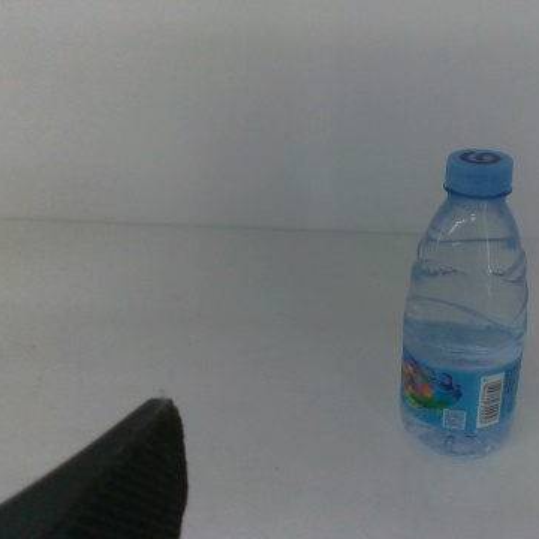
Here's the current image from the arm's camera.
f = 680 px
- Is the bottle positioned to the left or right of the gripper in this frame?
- right
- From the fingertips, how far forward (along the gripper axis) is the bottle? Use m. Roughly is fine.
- around 0.21 m
